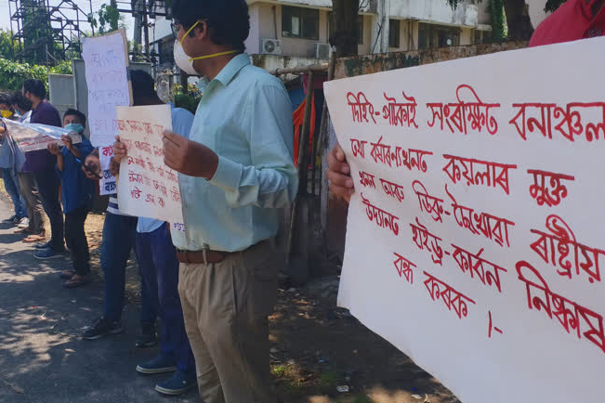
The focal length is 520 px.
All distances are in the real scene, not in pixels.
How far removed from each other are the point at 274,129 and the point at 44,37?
1326 inches

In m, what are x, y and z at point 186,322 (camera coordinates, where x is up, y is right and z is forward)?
(-0.54, -0.52, 2.34)

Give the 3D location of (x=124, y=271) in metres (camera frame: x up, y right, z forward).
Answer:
(-0.56, -1.42, 4.18)

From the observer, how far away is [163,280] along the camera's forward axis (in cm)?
326

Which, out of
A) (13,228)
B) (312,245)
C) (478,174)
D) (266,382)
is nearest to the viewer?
(478,174)

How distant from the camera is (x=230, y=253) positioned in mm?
2095

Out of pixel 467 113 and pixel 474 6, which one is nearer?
pixel 467 113

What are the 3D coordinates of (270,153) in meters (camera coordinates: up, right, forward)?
(0.18, -0.12, 1.98)

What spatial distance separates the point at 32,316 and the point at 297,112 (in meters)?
3.15

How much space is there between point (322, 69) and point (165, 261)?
109 inches

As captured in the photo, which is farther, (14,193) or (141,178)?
(14,193)

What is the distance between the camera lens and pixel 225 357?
6.84 feet

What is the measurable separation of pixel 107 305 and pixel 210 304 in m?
2.44

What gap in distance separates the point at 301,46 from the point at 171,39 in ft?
38.2

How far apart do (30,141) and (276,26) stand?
18037 mm

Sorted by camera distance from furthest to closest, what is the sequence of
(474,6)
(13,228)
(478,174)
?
(474,6) > (13,228) > (478,174)

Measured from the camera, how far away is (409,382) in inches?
134

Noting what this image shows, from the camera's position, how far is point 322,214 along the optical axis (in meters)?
5.18

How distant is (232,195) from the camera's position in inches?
74.5

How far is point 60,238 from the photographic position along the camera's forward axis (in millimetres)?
6602

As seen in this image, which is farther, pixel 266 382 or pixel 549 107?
pixel 266 382

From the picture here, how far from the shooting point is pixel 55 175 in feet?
20.5

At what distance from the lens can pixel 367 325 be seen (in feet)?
5.06
